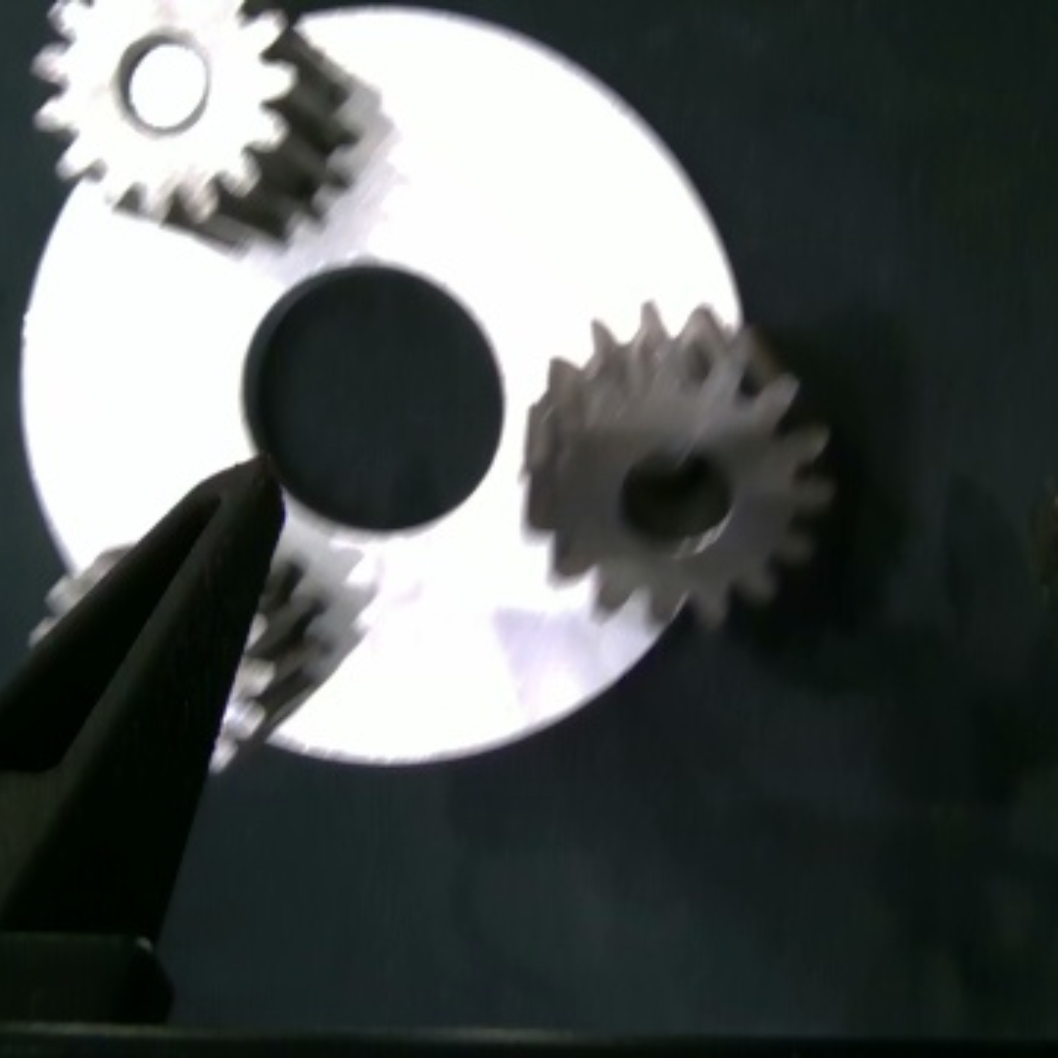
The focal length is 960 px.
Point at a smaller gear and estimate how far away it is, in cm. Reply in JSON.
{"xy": [298, 645], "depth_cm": 17.3}
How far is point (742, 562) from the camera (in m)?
0.142
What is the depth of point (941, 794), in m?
0.185
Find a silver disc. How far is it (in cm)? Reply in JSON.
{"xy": [521, 195], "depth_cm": 17.0}
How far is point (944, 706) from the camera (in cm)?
18.2
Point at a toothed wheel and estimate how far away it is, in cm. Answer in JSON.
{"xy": [677, 495], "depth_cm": 14.4}
